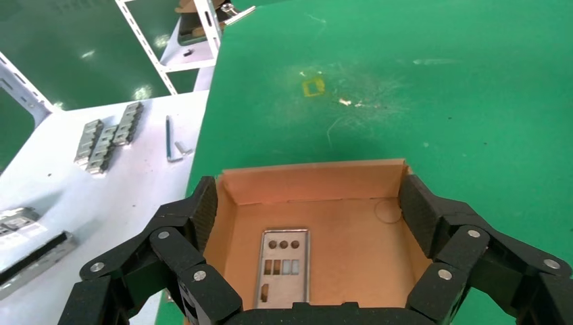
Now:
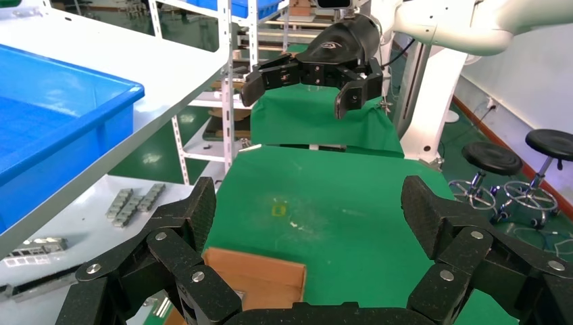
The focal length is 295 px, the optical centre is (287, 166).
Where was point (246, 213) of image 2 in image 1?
[266, 104]
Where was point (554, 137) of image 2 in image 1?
out of view
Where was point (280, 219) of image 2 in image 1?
[321, 99]
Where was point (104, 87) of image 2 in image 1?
out of view
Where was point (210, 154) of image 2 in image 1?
[195, 60]
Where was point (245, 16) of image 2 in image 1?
out of view
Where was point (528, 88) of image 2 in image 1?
out of view
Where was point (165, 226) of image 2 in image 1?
on the gripper
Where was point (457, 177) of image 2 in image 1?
hidden
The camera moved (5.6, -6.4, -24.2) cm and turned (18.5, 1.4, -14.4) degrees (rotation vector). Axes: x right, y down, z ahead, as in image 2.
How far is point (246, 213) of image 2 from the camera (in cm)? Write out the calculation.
Same point in image 1: (266, 104)
Lens distortion: small
Without the rotation = (266, 104) rotated by (-18.5, -1.4, 14.4) degrees = (263, 195)
Parallax in y = 195 - 213 = -18 px
Pixels from centre = 195 - 166 = 29 px
Depth = (focal length * move down - pixels from centre * move ahead) / parallax = (295 * (-6.4) - 29 * (-24.2)) / (-18) = (-1888 - (-701.8)) / (-18) = -1186.2 / (-18) = 65.9 cm
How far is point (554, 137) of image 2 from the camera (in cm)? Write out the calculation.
Same point in image 1: out of view, so can't triangulate
Depth by eye: about 172.2 cm
